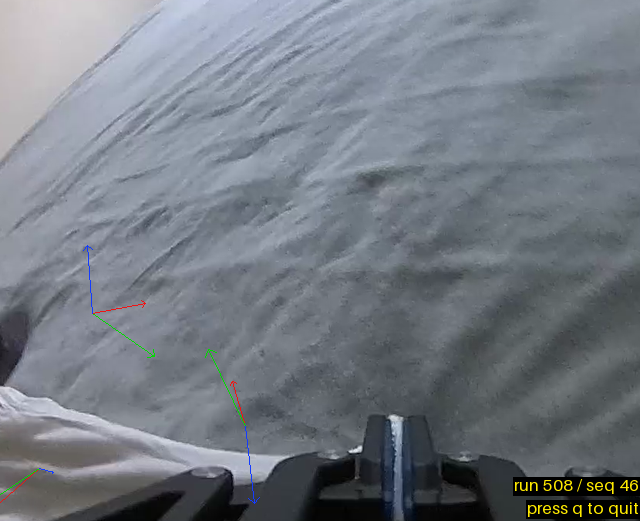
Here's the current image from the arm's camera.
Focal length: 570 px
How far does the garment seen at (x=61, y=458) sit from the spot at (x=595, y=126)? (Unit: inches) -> 10.0
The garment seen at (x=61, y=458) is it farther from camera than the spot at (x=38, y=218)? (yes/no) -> no
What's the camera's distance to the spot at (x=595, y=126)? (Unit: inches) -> 7.7
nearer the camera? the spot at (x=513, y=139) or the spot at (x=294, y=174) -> spot at (x=513, y=139)
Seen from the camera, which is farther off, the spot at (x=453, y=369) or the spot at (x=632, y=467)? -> spot at (x=453, y=369)
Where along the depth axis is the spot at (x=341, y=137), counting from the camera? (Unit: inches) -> 11.5
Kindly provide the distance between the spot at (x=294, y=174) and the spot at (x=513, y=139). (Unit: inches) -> 4.6
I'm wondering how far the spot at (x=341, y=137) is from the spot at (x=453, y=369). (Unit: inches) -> 6.5
